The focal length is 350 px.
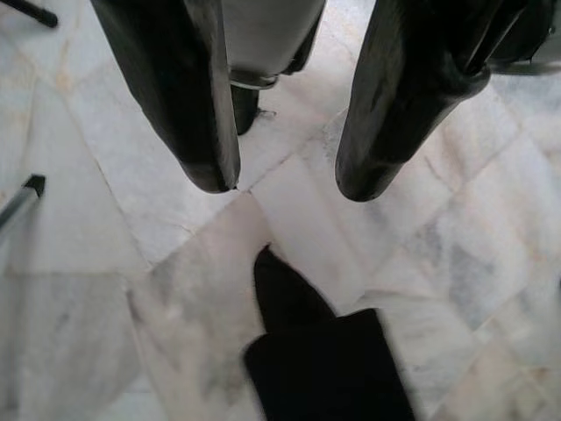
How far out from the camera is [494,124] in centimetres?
67.8

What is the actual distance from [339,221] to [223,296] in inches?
9.99

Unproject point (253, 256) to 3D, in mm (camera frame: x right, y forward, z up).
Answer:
(-49, 632, -74)

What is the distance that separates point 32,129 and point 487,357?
3.256 ft

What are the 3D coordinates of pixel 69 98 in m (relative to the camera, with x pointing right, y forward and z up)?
(-0.355, 0.578, 0.197)

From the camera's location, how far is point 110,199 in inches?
23.63

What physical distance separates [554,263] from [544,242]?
0.183ft

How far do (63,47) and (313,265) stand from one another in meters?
0.566

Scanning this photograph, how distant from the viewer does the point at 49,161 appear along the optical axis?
0.582 m

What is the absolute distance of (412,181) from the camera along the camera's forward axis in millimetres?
662

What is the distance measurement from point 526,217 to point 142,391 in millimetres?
836

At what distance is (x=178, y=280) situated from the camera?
628 mm

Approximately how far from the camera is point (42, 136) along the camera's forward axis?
577 mm

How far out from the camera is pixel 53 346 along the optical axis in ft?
2.001

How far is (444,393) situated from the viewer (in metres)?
0.743

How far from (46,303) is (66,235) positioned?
125mm

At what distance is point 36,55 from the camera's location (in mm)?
564

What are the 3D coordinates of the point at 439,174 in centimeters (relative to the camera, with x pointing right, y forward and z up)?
(30.9, 66.9, 8.1)
